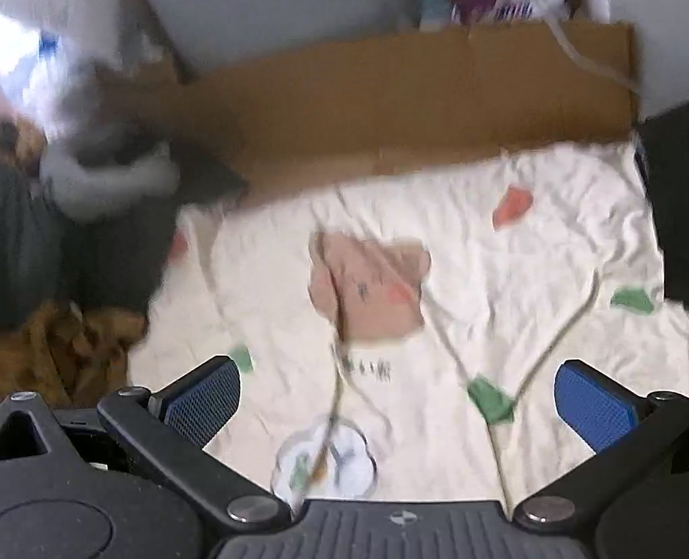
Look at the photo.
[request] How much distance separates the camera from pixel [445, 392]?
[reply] 57.3 cm
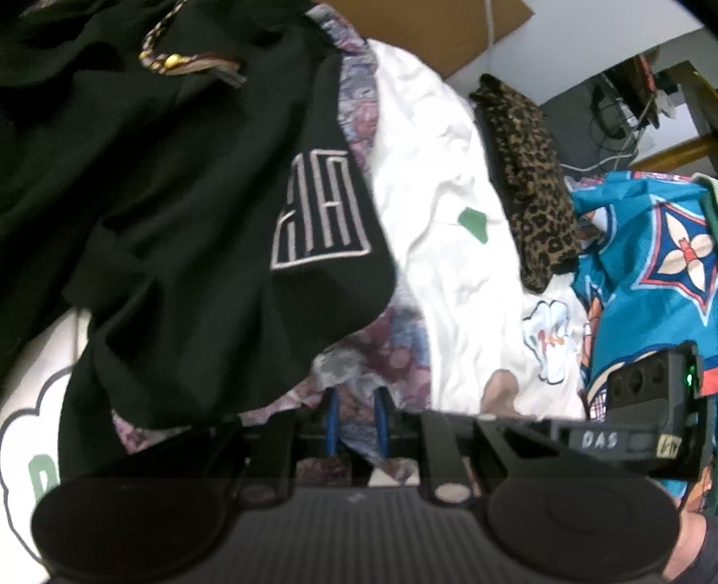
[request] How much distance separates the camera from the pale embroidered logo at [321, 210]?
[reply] 20.9 cm
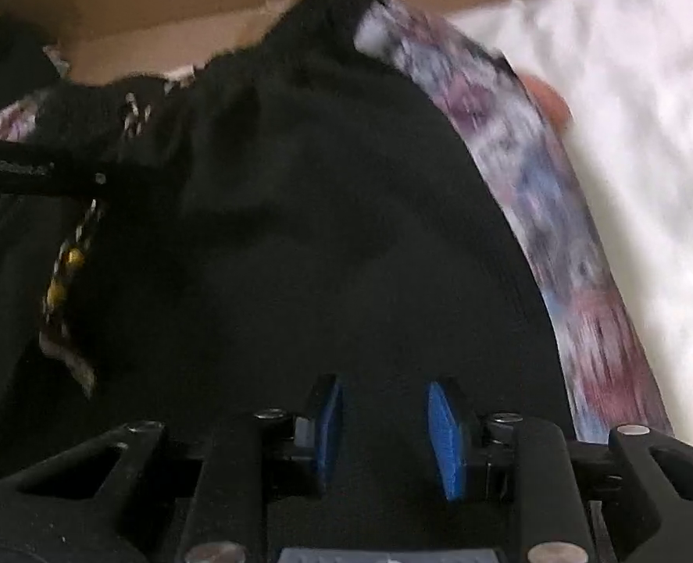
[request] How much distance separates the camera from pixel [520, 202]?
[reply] 20.4 cm
